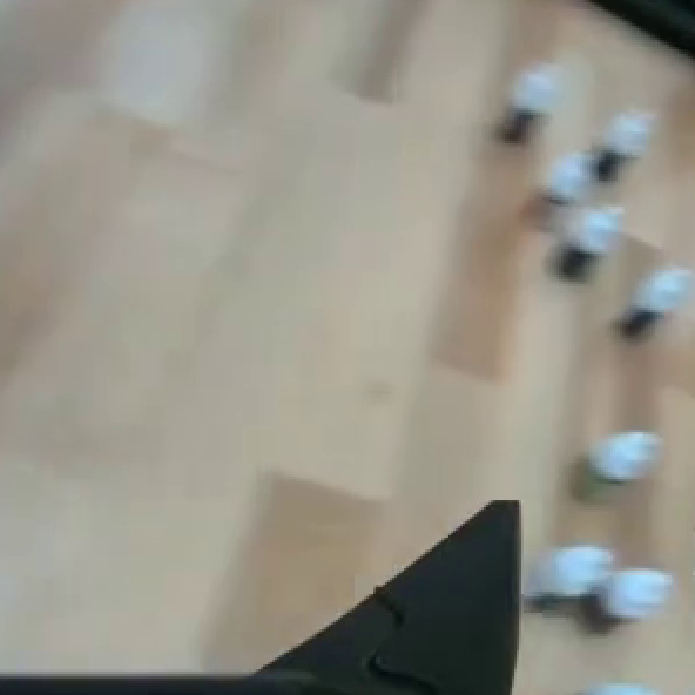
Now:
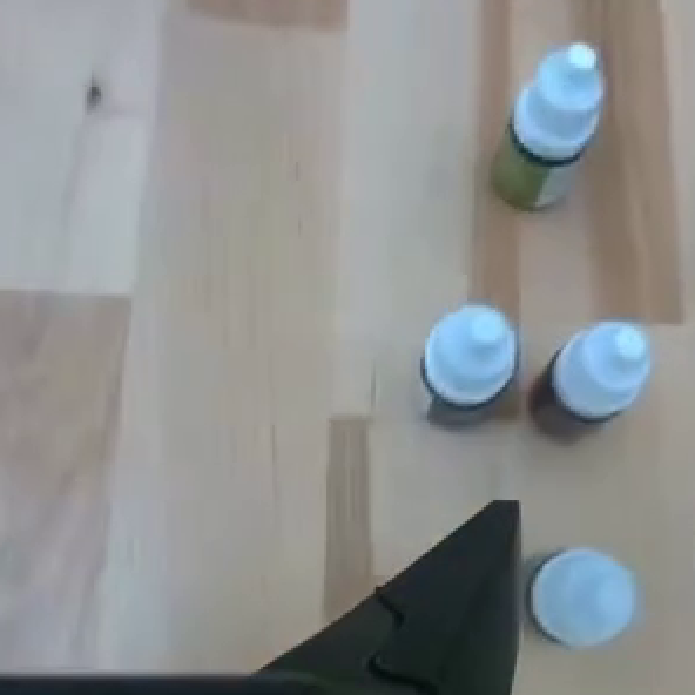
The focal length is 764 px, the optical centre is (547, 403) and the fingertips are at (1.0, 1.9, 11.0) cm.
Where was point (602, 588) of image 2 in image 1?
out of view
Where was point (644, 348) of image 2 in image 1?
[663, 585]
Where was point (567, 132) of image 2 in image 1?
[631, 470]
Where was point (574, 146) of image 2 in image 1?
[633, 477]
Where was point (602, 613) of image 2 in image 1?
out of view
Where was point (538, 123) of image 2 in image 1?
[616, 463]
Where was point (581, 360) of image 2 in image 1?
[628, 585]
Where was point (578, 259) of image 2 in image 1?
[611, 532]
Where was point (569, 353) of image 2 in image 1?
[620, 580]
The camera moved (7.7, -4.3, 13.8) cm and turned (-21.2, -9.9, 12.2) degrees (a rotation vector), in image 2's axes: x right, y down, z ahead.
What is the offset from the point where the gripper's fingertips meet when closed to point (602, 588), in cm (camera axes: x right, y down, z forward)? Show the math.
Match in image 1: out of view, so can't triangulate
Estimated depth ≈ 13.4 cm
Right of the camera = (x − centre x) × depth / focal length = (602 − 547) × 13.4 / 764 = 1.0 cm
Down from the camera = (y − centre y) × depth / focal length = (588 − 403) × 13.4 / 764 = 3.2 cm
From the fingertips = (right, down, depth) − fingertips = (1.0, 3.2, 13.4) − (1.0, 1.9, 11.0) = (0.0, 1.3, 2.4) cm
Between the fingers? no
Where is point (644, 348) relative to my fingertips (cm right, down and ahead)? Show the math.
Match in image 1: (663, 585)
Lens distortion: small
Corrected for the turn = (663, 585) rotated by (21.2, 9.9, -12.2) degrees = (808, 257)
Parallax in x = 808 − 644 = 164 px
Pixels from centre = 808 − 547 = 261 px
Depth = (focal length × move right − pixels from centre × move ahead) / parallax = (764 × 7.7 − 261 × 13.8) / 164 = (5882.8 − 3601.8) / 164 = 2281 / 164 = 13.9 cm
Right of the camera = (x − centre x) × depth / focal length = (644 − 547) × 13.9 / 764 = 1.8 cm
Down from the camera = (y − centre y) × depth / focal length = (348 − 403) × 13.9 / 764 = -1.0 cm
From the fingertips = (right, down, depth) − fingertips = (1.8, -1.0, 13.9) − (1.0, 1.9, 11.0) = (0.8, -2.9, 2.9) cm
Between the fingers? no
